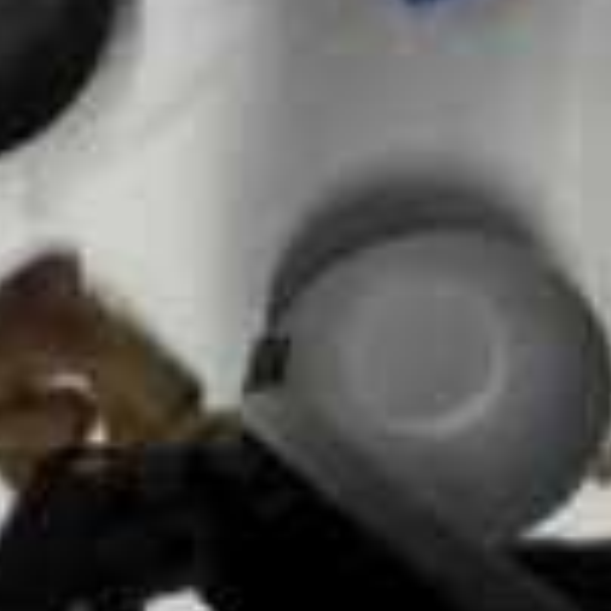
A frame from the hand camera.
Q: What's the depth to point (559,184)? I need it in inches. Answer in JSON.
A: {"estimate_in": 14.8}
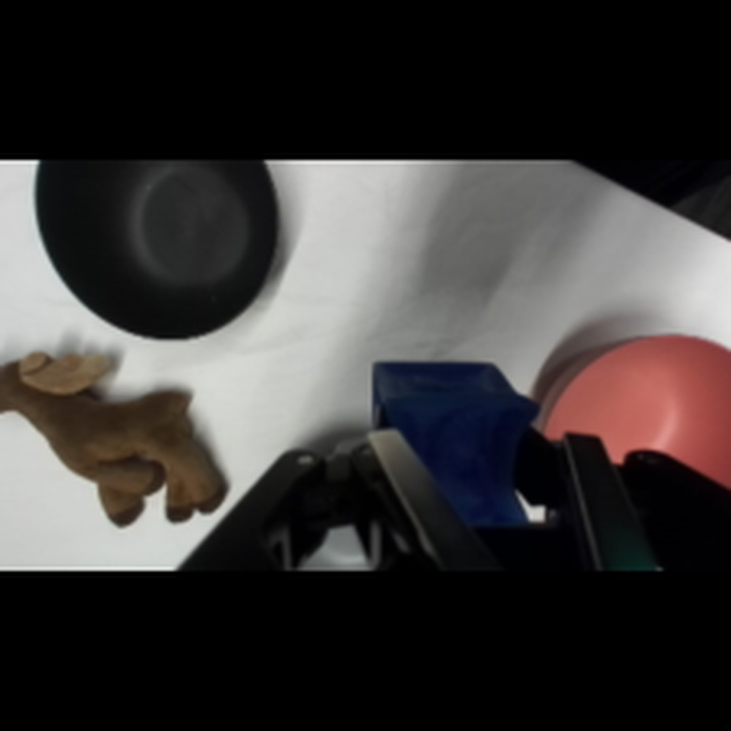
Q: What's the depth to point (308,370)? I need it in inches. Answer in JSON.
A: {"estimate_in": 14.3}
